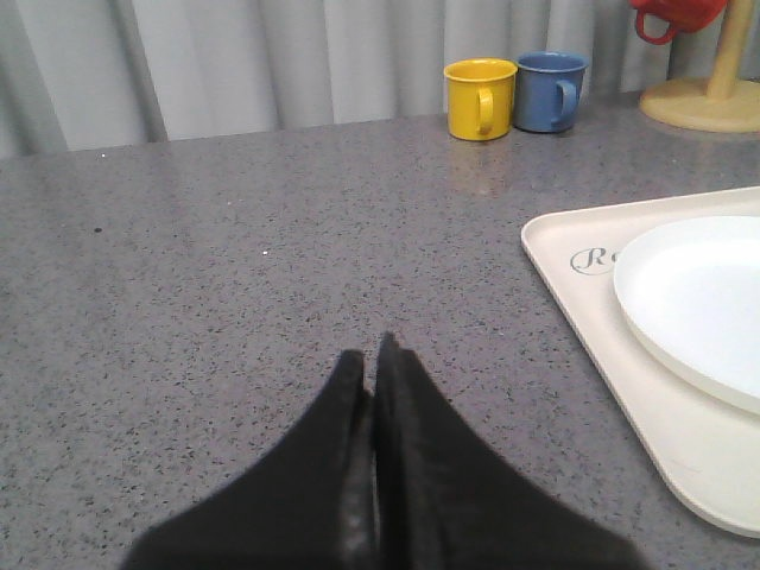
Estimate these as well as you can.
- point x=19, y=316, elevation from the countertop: 0 mm
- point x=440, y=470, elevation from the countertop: 180 mm
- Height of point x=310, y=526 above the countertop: 188 mm
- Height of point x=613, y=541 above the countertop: 186 mm
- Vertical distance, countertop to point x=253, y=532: 189 mm
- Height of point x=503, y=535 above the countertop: 187 mm
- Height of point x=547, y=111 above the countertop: 27 mm
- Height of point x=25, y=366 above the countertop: 0 mm
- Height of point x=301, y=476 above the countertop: 182 mm
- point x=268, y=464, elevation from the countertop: 181 mm
